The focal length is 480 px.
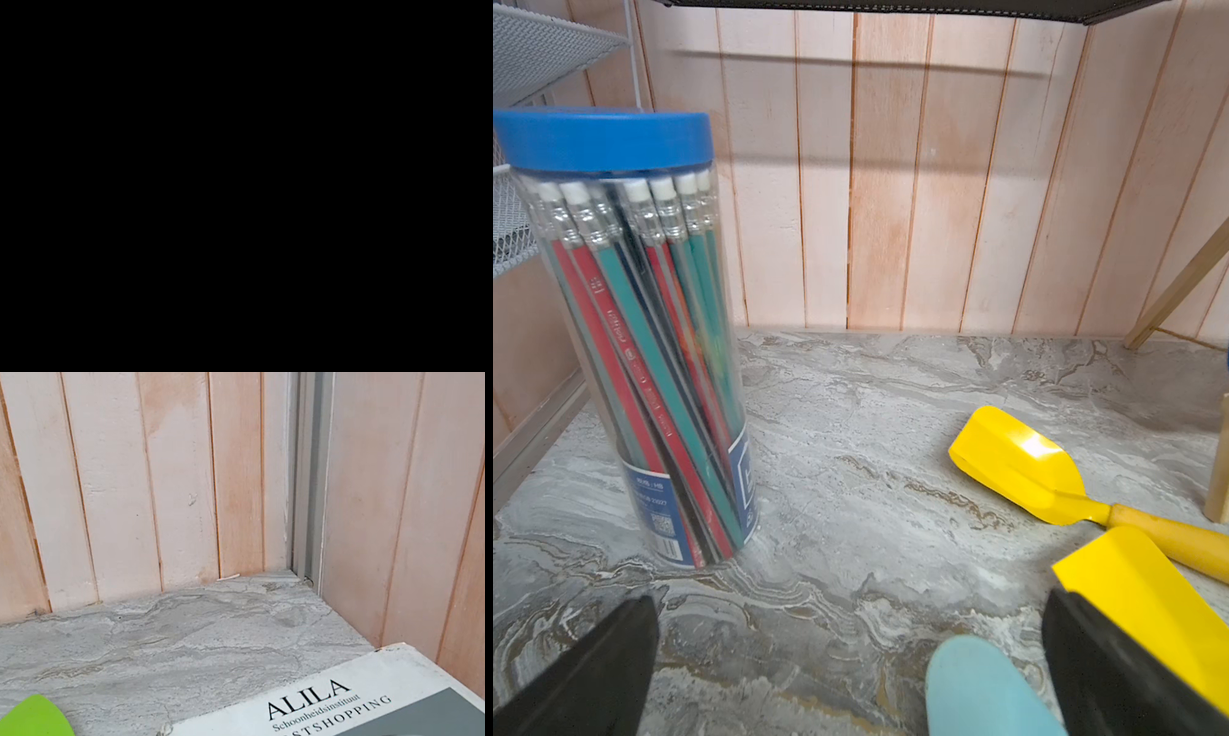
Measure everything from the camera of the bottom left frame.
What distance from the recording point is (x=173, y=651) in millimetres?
394

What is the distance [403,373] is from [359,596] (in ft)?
0.606

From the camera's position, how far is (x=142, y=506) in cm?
49.1

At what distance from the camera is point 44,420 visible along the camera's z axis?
17.48 inches

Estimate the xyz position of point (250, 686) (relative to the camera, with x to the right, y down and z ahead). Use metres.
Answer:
(0.006, 0.094, 0.349)

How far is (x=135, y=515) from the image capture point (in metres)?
0.491

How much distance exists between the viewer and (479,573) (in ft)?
1.123

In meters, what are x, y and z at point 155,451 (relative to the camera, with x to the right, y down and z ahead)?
(-0.084, -0.088, 0.483)

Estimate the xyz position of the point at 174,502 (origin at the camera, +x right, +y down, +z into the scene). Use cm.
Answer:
(-7.0, -4.5, 50.1)

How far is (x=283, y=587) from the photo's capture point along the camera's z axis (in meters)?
0.503

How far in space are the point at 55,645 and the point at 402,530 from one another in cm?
31.3

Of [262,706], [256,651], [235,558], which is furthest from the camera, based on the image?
[235,558]

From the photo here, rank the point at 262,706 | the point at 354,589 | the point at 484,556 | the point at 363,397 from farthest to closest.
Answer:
the point at 354,589 → the point at 363,397 → the point at 484,556 → the point at 262,706

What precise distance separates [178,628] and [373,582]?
0.618ft

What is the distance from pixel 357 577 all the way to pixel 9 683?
12.88 inches

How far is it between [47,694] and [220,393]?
30.5cm

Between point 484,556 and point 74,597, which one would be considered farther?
point 74,597

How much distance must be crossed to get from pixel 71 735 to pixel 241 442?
322 mm

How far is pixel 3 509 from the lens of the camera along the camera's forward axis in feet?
1.475

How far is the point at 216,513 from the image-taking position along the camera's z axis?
0.519 m

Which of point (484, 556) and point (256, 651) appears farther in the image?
point (256, 651)

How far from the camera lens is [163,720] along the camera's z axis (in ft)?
1.040

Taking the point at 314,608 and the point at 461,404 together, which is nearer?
the point at 461,404
